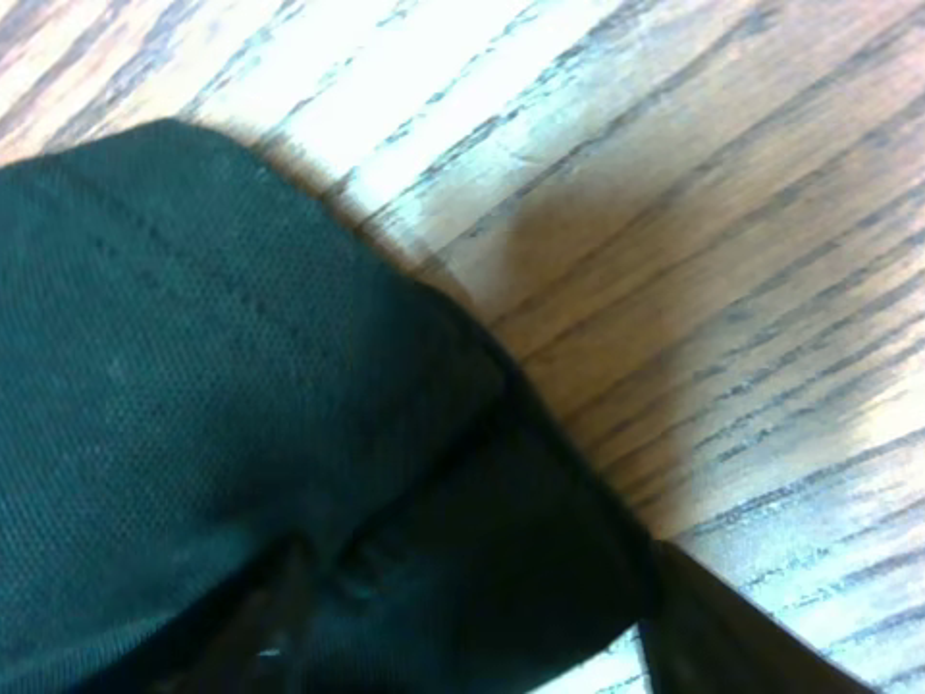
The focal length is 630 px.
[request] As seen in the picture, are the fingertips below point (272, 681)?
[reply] no
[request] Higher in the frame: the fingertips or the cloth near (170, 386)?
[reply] the cloth near (170, 386)
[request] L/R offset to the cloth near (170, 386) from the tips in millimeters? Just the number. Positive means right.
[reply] -42
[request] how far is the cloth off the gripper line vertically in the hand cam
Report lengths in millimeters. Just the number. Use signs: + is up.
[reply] 30
